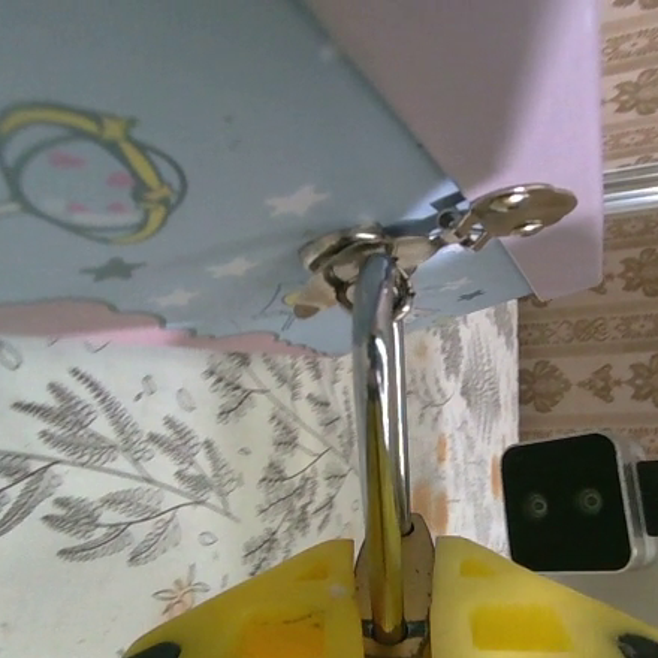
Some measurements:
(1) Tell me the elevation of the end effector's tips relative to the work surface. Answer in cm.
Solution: 6.7 centimeters
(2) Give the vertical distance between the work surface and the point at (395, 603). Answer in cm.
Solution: 7.3 centimeters
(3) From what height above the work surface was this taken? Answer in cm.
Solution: 10.0 centimeters
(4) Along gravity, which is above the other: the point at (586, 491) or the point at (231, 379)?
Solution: The point at (586, 491)
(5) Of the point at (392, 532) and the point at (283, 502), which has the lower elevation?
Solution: The point at (283, 502)
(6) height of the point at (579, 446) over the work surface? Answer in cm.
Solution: 9.0 centimeters
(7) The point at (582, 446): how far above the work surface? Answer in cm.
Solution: 9.2 centimeters
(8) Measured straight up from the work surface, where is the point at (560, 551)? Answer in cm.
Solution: 8.3 centimeters
